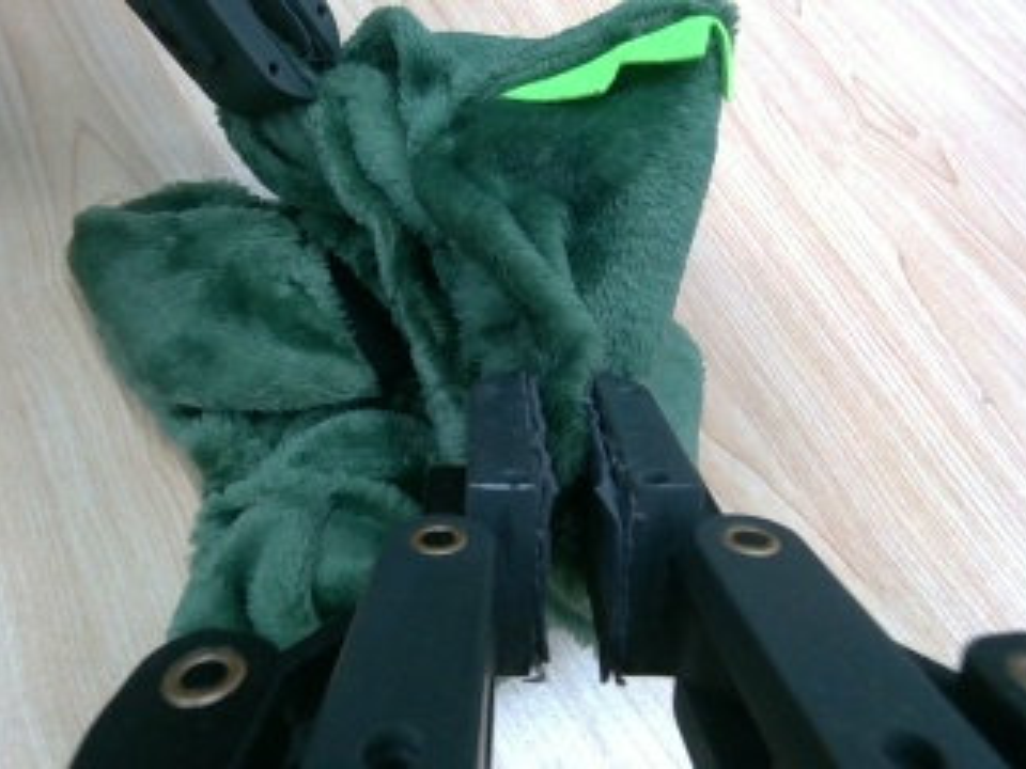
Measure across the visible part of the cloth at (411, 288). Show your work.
True size ≈ 13.9 cm
Endpoints: (158, 413), (713, 140)
Size in the image = sqrt((713 - 158)^2 + (413 - 140)^2) = 619 px
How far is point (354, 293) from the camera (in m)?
0.172
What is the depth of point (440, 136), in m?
0.141
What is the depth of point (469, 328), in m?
0.129
